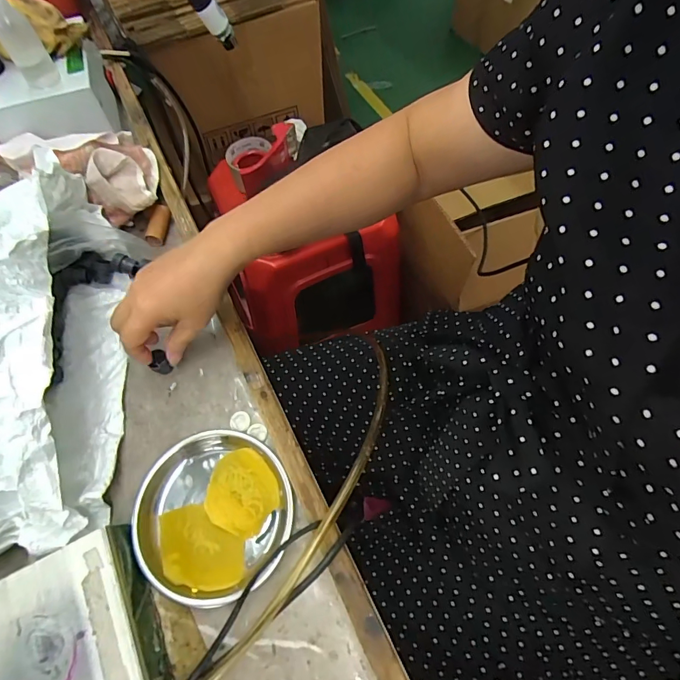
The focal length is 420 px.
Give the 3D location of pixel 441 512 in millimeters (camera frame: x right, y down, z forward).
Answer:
(97, 168, 428)

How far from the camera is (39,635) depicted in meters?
0.287

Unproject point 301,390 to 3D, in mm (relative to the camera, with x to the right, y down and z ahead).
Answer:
(-47, 59, 498)

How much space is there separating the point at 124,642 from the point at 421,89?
2.026 m

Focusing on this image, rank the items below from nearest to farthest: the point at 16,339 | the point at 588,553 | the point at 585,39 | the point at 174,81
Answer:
1. the point at 585,39
2. the point at 588,553
3. the point at 16,339
4. the point at 174,81

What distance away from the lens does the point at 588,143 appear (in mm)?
197

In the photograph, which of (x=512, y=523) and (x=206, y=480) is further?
(x=206, y=480)

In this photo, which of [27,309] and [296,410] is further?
[296,410]

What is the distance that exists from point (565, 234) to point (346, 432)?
0.352 m

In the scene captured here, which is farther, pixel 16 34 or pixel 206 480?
pixel 16 34

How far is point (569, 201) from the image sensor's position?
0.651ft

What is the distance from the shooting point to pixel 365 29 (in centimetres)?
180.0

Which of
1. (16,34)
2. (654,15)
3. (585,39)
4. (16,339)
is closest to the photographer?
(654,15)

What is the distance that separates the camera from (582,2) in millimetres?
205

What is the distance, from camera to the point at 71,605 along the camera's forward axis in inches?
11.61

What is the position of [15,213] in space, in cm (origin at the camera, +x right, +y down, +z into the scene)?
(-27.4, -10.7, 33.5)

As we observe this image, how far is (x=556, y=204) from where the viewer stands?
20.2 centimetres

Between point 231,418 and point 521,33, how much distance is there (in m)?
0.364

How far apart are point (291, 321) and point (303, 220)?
0.459 m

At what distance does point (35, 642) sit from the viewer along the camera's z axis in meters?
0.285

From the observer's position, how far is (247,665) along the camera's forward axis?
0.323 meters

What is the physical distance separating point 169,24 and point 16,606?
0.788 m

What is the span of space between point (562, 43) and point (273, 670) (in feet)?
1.443
